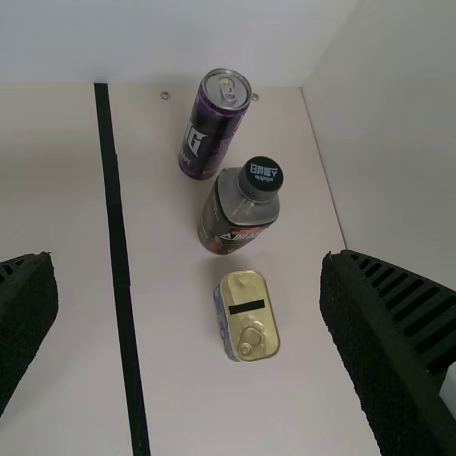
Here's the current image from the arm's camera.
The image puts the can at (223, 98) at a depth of forty centimetres.
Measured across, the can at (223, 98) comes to five centimetres.
